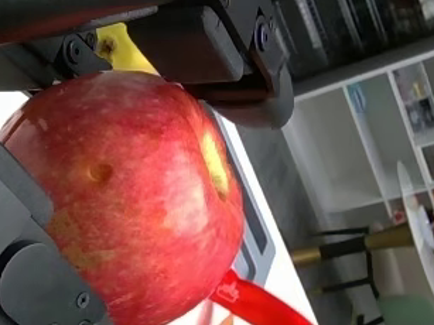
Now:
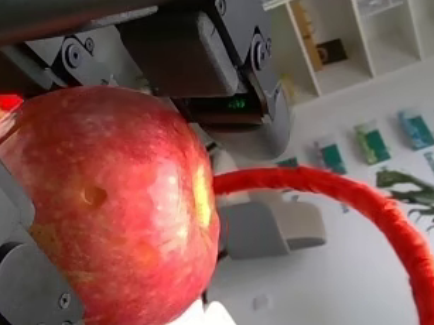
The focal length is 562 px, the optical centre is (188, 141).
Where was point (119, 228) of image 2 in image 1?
moved
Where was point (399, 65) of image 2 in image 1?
out of view
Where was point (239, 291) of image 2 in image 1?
out of view
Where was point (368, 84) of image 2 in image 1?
out of view
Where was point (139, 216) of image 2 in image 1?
moved
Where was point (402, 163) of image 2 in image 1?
out of view
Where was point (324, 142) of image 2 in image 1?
out of view
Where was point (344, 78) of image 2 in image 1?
out of view
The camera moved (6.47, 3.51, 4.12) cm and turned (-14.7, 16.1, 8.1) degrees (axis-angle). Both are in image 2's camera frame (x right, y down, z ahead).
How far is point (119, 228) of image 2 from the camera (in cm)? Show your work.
Match in image 1: it moved, so can't triangulate
Depth: about 13.3 cm
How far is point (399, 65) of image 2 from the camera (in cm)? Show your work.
Match in image 1: out of view, so can't triangulate
Depth: about 398.0 cm
